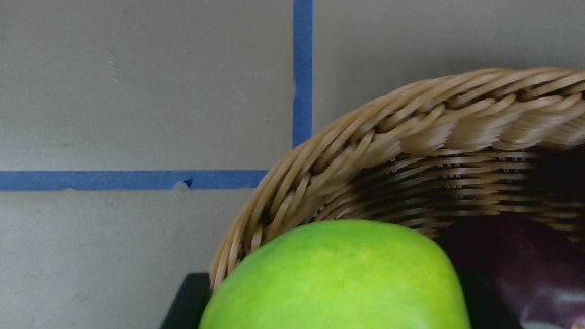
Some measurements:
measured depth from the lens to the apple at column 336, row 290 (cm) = 13
